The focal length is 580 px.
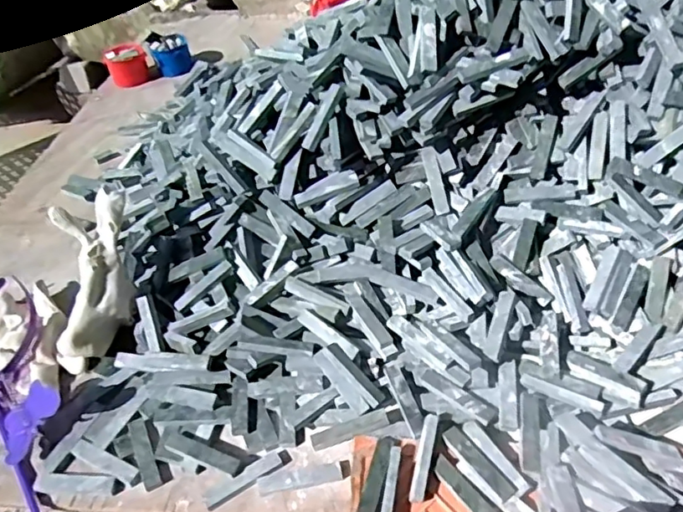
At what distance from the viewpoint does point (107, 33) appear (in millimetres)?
1159

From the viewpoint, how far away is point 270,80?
58.2 centimetres

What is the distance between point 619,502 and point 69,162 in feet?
2.323

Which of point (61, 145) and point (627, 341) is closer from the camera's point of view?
point (627, 341)

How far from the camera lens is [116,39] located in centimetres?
116.3

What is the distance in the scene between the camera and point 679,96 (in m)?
0.511

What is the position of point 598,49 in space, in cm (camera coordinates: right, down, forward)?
(23.2, -18.6, 52.2)

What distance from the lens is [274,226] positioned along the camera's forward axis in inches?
21.91

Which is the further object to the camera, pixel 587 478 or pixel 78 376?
pixel 78 376

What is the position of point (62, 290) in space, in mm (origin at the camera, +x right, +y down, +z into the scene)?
(-286, 36, 593)

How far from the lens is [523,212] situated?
532mm

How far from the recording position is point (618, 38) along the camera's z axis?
0.512m

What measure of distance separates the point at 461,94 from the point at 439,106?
2.8 centimetres

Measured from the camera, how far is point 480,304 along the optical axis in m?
0.485

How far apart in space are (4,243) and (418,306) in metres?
0.465

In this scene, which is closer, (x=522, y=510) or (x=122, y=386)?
(x=522, y=510)

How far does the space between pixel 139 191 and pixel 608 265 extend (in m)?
0.488

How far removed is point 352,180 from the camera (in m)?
0.542

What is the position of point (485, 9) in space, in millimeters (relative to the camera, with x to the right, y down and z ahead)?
(130, -223, 522)

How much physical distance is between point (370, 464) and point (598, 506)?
0.160 meters

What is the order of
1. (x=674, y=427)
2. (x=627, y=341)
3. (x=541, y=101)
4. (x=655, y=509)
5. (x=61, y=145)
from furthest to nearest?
(x=61, y=145)
(x=541, y=101)
(x=627, y=341)
(x=674, y=427)
(x=655, y=509)

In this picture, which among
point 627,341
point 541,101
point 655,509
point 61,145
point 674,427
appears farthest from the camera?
point 61,145

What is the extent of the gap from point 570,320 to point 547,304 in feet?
0.084
